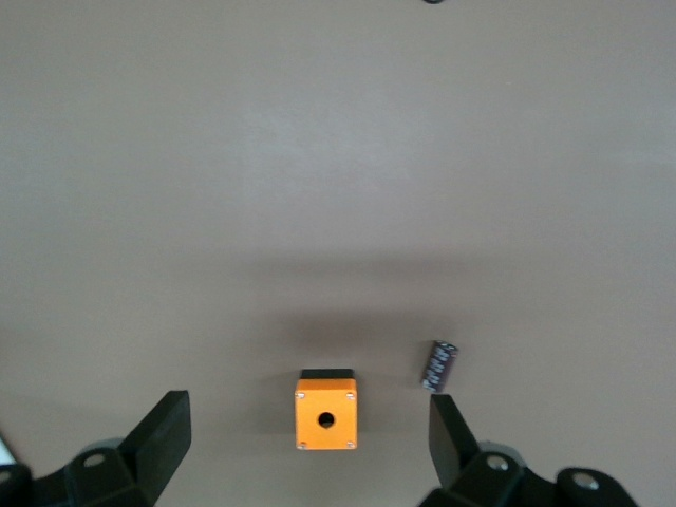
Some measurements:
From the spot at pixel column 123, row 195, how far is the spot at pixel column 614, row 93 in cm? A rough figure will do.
62 cm.

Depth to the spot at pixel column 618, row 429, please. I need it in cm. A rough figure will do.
56 cm.

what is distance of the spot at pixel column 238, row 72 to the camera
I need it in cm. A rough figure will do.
49 cm.

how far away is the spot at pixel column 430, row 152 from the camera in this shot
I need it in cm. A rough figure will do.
50 cm.

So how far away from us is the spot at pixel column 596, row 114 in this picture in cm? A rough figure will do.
49 cm.

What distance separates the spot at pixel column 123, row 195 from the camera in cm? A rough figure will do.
51 cm.

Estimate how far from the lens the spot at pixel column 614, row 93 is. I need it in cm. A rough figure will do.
49 cm.

